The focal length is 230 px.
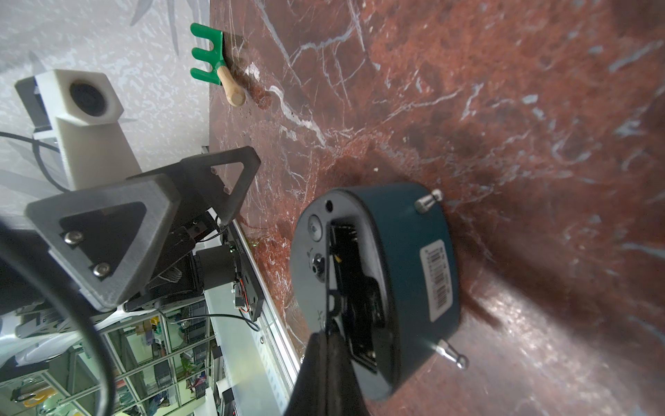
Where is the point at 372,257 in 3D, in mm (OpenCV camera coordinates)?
(18, 17, 88)

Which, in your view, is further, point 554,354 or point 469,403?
point 469,403

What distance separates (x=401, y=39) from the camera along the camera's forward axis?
0.408 feet

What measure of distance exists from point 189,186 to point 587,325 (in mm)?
259

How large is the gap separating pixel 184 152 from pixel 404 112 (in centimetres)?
59.7

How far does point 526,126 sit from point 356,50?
10.6 centimetres

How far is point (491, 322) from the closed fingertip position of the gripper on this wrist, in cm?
7.6

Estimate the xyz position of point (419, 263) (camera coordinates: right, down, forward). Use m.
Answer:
(0.039, 0.021, 0.096)

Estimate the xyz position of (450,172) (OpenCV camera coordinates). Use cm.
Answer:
(6.1, -1.7, 11.3)

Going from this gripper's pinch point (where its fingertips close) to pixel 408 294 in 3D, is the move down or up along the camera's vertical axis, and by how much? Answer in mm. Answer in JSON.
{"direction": "up", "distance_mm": 20}

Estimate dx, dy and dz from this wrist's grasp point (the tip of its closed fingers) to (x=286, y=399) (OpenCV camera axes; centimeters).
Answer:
(-5.3, 19.2, 22.6)

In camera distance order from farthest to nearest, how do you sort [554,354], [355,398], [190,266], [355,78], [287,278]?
[190,266], [287,278], [355,78], [554,354], [355,398]

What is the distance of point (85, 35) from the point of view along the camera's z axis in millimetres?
387

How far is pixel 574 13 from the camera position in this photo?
76 millimetres

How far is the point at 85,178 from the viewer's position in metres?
0.165

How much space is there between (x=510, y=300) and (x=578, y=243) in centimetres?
3.2

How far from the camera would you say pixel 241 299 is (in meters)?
0.410

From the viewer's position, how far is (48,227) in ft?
0.402

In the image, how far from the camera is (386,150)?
14.1 cm

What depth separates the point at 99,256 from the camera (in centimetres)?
13.3

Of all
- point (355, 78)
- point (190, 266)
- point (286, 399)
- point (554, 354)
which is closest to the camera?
point (554, 354)

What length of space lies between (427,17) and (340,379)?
0.146m

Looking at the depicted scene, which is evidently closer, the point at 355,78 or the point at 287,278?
the point at 355,78

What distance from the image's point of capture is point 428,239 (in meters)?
0.102

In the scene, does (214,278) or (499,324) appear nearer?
(499,324)

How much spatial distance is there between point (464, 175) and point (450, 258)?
0.036m

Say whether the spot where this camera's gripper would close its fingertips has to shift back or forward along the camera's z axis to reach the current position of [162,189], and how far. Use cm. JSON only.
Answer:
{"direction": "forward", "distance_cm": 2.1}
